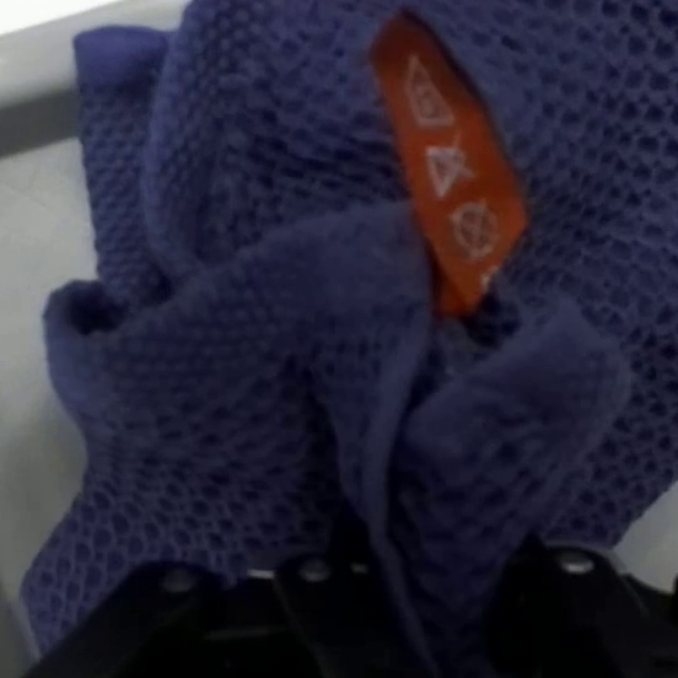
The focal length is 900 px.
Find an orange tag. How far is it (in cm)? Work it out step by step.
Location: (468, 200)
Endpoints: (405, 173), (501, 148)
Span in pixels = sqrt((501 - 405)**2 + (173 - 148)**2) = 99 px
Physical span ~ 1.7 cm
Depth = focal length * physical span / span in pixels = 900 * 1.7 / 99 = 15.5 cm
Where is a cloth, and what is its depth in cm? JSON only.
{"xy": [276, 394], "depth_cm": 14.4}
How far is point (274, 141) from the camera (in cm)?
14.9
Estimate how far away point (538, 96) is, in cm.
14.7
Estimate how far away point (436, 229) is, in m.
0.146
